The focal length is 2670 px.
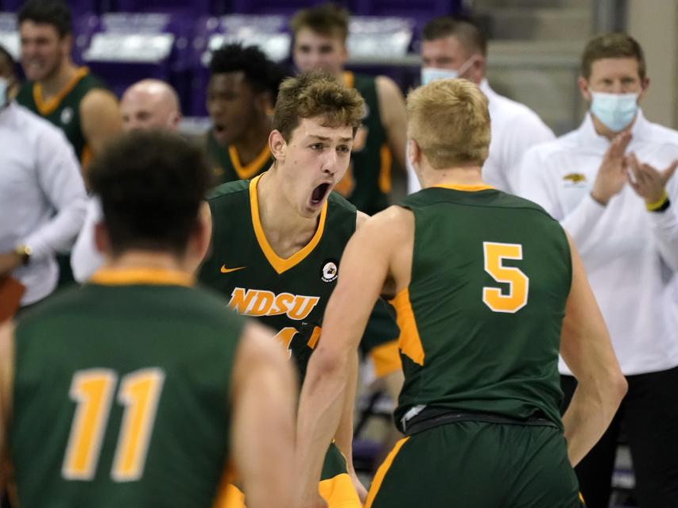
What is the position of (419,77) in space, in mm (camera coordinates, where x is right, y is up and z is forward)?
(518, 1141, 17249)

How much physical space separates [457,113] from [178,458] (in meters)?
2.70

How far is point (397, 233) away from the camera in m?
6.92

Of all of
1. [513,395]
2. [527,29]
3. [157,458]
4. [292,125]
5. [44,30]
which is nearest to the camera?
[157,458]

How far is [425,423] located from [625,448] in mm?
8213

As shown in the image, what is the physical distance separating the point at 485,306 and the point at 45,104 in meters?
9.44

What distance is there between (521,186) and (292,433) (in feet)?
21.9

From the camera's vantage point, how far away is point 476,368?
686cm

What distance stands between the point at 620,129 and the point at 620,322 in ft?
2.76

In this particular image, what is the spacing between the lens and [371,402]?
15422mm

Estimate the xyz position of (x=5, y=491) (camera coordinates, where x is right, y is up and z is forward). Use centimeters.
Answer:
(-163, -117, 1311)

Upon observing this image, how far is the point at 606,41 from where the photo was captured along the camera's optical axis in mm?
10944

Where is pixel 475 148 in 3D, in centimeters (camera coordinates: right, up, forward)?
(37, 28, 721)

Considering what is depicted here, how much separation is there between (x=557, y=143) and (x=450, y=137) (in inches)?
159

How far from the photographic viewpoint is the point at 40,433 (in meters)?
4.66

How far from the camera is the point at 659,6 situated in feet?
52.6

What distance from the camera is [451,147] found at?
718 cm

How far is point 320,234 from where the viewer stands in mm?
8149

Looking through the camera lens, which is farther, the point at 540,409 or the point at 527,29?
the point at 527,29

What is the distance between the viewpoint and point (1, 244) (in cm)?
1376

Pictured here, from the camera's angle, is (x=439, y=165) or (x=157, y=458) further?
(x=439, y=165)

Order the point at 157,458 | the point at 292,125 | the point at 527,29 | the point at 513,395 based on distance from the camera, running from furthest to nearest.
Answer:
the point at 527,29 → the point at 292,125 → the point at 513,395 → the point at 157,458
